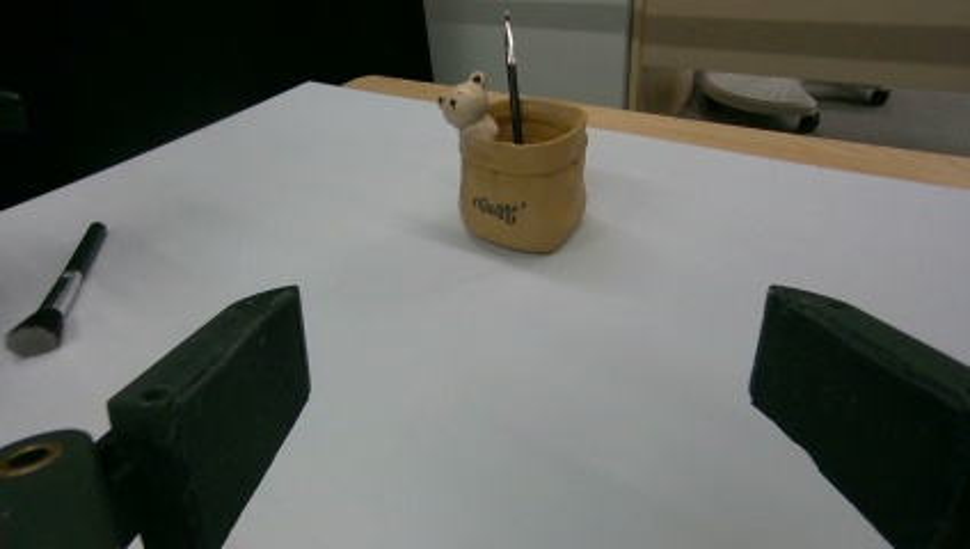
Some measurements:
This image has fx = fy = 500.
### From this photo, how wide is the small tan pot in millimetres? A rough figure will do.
I'd put it at 73 mm.

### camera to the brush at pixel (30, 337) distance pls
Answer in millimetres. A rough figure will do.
Around 295 mm.

